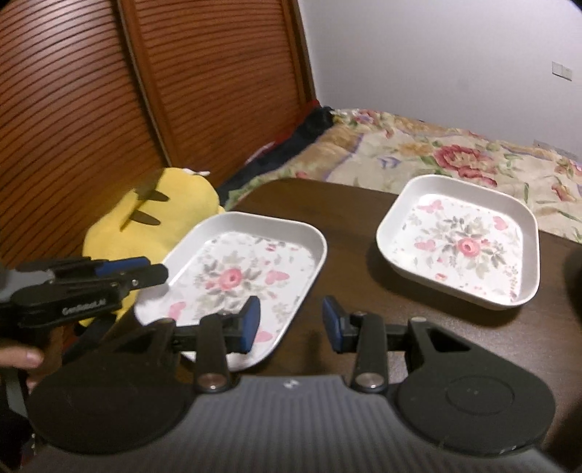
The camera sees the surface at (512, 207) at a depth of 20.9 centimeters.
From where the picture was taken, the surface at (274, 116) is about 101.5 centimeters away.
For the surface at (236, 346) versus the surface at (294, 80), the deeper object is the surface at (294, 80).
